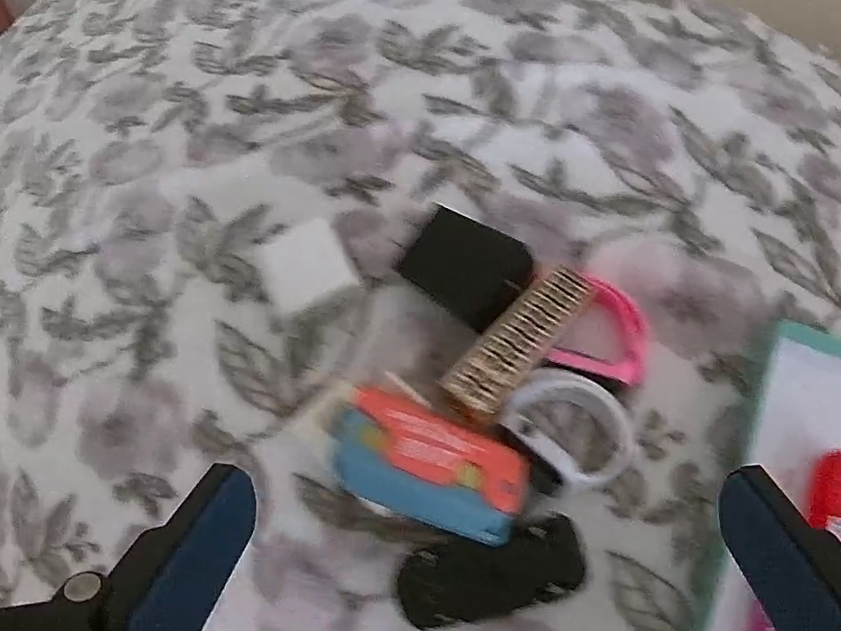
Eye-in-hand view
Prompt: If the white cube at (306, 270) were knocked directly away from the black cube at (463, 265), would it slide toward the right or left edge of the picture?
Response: Left.

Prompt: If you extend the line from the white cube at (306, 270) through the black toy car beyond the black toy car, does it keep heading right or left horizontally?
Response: Right.

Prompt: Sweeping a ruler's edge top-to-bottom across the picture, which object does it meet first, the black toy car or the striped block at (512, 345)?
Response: The striped block.

